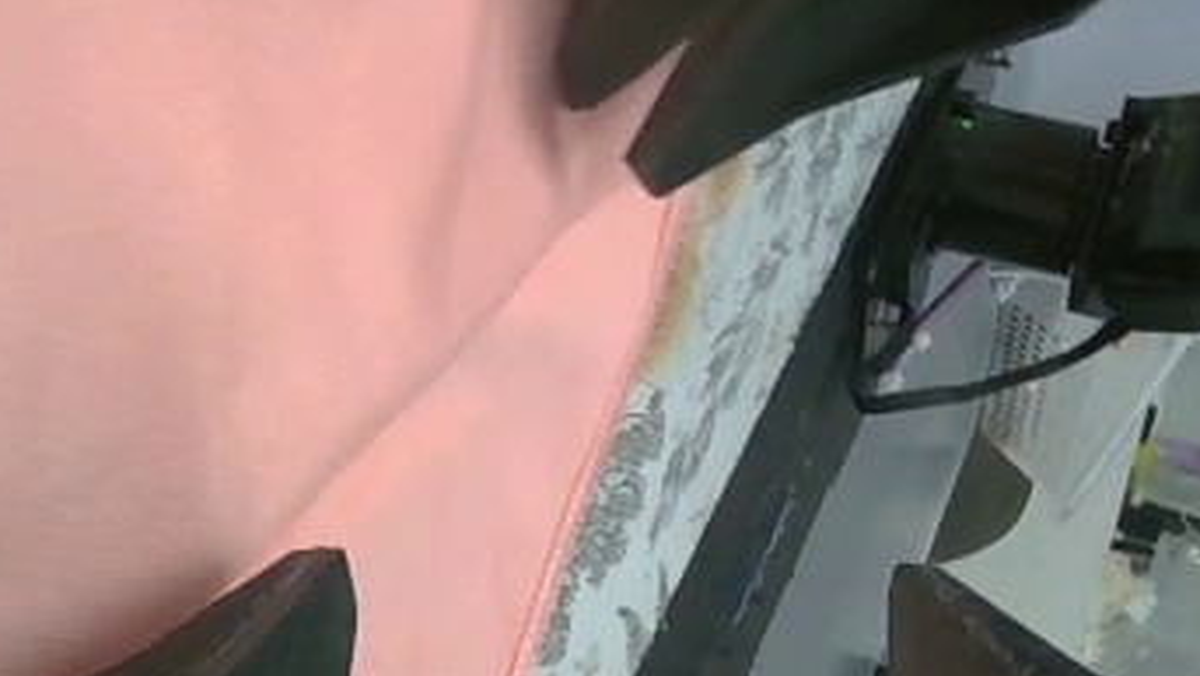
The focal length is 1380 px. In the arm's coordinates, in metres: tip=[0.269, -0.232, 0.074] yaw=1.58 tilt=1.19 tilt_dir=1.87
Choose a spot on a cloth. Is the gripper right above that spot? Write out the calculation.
Cloth: at (75, 208)
Where the gripper would land: (240, 480)
Offset right in the picture ~ -0.013 m
Offset up in the picture ~ 0.042 m
Picture right, in the arm's axes = (cos(yaw), sin(yaw)) = (cos(1.58), sin(1.58)) = (-0.009, 1.000)
Picture up, in the arm's axes = (-sin(yaw), cos(yaw)) = (-1.000, -0.009)
Move = offset right * picture right + offset up * picture up = -0.013 * (-0.009, 1.000) + 0.042 * (-1.000, -0.009) = (-0.042, -0.013) m
Target = tip + move = (0.269, -0.232) + (-0.042, -0.013) = (0.227, -0.245) m
Length of the move = sqrt((-0.042)**2 + (-0.013)**2) = 0.044 m
Lined up (within 0.02 m)? 0.044 >= 0.02, so no
